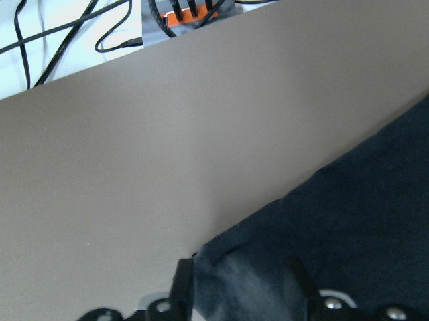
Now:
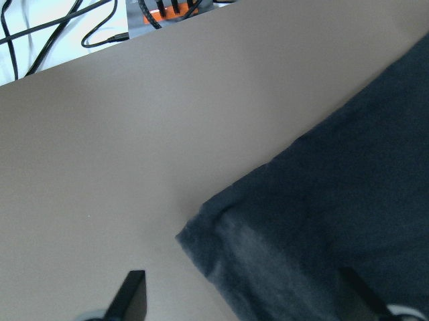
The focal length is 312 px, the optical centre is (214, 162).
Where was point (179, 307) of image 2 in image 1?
out of view
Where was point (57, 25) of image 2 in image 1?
[71, 27]
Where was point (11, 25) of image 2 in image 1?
[23, 27]
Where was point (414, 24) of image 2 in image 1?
out of view
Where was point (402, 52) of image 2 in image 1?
out of view
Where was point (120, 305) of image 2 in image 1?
on the gripper
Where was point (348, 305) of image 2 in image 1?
on the gripper
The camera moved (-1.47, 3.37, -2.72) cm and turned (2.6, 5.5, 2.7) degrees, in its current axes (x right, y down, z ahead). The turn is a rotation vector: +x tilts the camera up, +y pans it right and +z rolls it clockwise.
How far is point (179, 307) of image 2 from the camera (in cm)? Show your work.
Same point in image 1: out of view, so can't triangulate
Estimated depth ≈ 22.5 cm
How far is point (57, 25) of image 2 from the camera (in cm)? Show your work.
Same point in image 1: (71, 27)
Lens distortion: small
Without the rotation = (71, 27) rotated by (-2.6, -5.5, -2.7) degrees = (30, 45)
Disparity in x = 30 − 57 = -27 px
Pixels from centre = 30 − 214 = -184 px
Depth = (focal length × move right − pixels from centre × move ahead) ÷ disparity = (312 × (-1.47) − (-184) × (-2.72)) ÷ (-27) = (-458.64 − 500.48) ÷ (-27) = -959.12 ÷ (-27) = 35.5 cm
